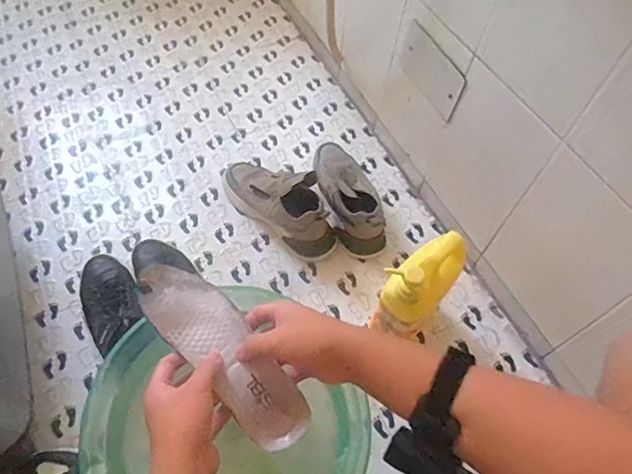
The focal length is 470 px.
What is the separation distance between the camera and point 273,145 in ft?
3.62

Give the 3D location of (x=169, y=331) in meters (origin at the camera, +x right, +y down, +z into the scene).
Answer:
(-0.158, 0.102, 0.499)

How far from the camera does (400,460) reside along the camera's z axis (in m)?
0.40

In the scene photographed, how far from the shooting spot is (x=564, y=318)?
2.605 ft

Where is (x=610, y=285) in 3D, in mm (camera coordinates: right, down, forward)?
(409, 68, 695)

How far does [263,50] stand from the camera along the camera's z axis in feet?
4.17

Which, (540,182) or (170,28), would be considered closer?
(540,182)

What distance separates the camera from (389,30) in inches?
36.87

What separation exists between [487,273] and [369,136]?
0.42 metres

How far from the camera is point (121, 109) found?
111.7 centimetres

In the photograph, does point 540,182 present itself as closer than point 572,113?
No

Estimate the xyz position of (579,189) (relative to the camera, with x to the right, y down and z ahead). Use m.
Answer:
(0.357, -0.065, 0.678)

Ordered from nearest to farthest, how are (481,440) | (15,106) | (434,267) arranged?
1. (481,440)
2. (434,267)
3. (15,106)

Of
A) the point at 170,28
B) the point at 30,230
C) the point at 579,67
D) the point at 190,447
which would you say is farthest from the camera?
the point at 170,28

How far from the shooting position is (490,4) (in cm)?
69.3

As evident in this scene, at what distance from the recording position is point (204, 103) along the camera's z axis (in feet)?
3.80

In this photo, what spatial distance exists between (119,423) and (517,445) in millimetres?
452

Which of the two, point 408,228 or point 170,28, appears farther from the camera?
point 170,28

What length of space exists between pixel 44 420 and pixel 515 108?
873mm

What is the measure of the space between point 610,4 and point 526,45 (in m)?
0.12

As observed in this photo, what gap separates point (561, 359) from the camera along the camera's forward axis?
2.693 ft

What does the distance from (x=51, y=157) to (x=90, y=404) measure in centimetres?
69.3

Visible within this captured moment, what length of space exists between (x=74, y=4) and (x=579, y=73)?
4.420 feet
